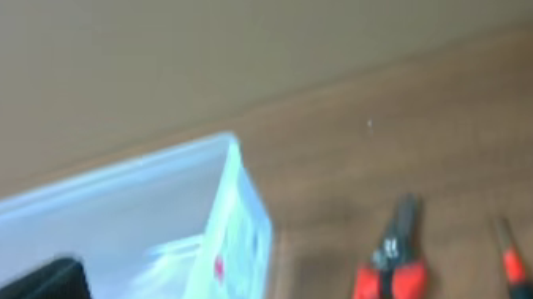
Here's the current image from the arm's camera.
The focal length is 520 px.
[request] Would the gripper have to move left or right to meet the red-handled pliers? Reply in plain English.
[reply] Easy: right.
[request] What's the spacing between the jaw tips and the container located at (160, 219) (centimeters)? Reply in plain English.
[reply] About 41.1 centimetres.
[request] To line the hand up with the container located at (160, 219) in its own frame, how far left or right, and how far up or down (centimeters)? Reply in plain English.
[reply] Go 16.5 centimetres left and 22.3 centimetres down.
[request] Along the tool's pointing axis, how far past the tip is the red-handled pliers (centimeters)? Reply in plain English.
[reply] I'd say 20.4 centimetres.
